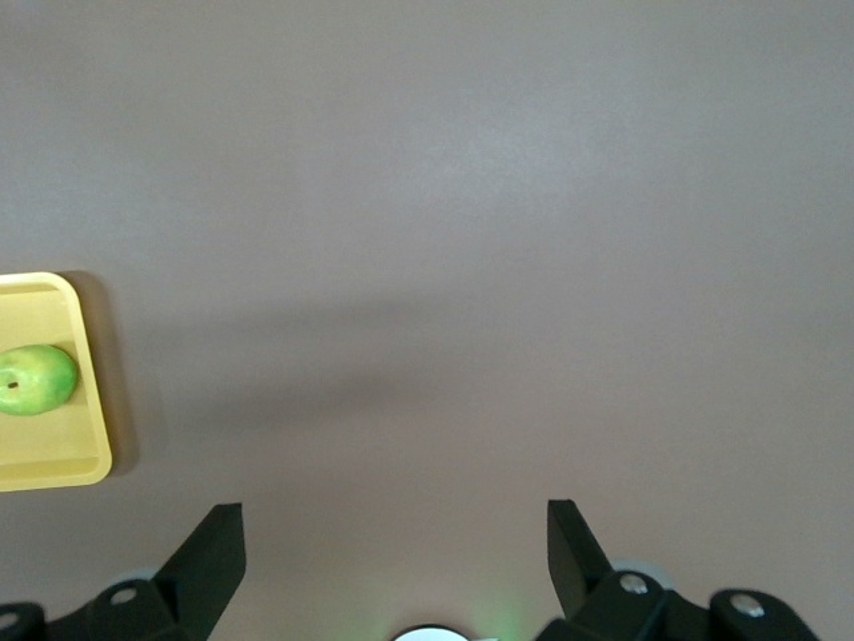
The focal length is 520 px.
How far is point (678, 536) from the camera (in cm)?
67.9
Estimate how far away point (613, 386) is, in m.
0.640
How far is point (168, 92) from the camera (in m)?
0.575
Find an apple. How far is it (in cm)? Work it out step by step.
Position in the image: (36, 373)
Edge pixels: (38, 345), (38, 413)
Apparent span = 413 - 345 = 68 px
Actual span ≈ 7.7 cm
Distance = focal length * actual span / apparent span = 520 * 7.7 / 68 = 58.9 cm
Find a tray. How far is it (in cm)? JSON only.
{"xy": [58, 448], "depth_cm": 65.1}
